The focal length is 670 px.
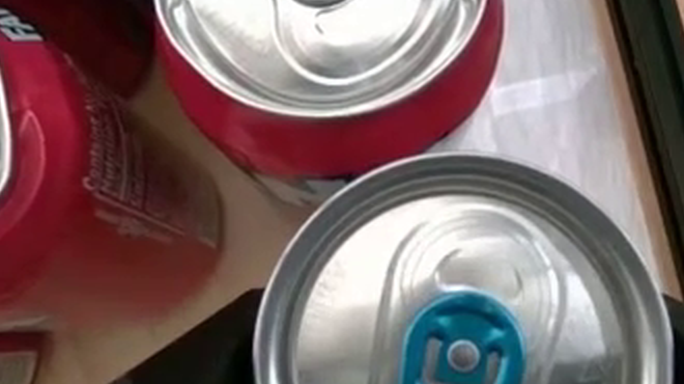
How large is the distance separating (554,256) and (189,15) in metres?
0.072

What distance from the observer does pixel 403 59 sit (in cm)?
11.1

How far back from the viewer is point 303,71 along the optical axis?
0.368 feet

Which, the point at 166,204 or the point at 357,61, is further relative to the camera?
the point at 166,204

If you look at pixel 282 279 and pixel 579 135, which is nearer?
pixel 282 279

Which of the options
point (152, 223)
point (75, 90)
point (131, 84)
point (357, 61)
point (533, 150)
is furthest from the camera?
point (533, 150)

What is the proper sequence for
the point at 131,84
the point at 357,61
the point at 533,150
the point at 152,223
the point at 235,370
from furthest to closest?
1. the point at 533,150
2. the point at 131,84
3. the point at 152,223
4. the point at 357,61
5. the point at 235,370

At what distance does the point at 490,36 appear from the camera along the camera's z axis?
120mm

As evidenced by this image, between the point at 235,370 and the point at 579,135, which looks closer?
the point at 235,370

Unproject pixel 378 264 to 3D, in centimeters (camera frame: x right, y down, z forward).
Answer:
(0.5, 0.9, 8.5)

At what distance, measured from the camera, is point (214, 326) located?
9.0cm

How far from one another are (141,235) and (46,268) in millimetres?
34

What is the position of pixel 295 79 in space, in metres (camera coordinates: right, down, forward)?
(-0.007, -0.018, 0.112)

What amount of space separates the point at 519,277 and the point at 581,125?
22.0 centimetres

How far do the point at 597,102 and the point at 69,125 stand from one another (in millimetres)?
227

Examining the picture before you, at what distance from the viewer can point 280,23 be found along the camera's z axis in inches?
4.44

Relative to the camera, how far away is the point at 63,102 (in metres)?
0.126

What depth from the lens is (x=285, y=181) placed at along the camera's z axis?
0.132 metres

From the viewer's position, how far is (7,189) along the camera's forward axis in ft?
0.382

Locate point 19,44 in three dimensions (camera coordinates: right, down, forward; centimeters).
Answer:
(-5.8, -2.6, 12.5)

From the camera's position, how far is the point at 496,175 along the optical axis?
86 mm

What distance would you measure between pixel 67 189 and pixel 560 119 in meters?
0.217

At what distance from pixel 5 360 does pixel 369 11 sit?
15.7cm
